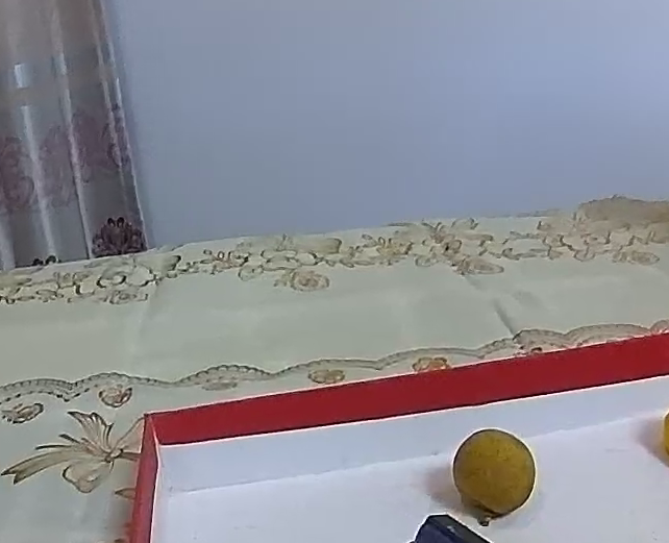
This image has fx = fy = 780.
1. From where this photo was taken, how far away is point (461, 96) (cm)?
About 114.2 cm.
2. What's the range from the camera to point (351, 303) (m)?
I'd estimate 0.467 m.
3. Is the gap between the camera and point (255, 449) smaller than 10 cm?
No
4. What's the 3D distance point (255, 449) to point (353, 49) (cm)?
My estimate is 95.9 cm.
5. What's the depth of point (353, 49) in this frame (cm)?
It's 115.5 cm away.
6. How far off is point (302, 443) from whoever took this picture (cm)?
The depth is 29.0 cm.
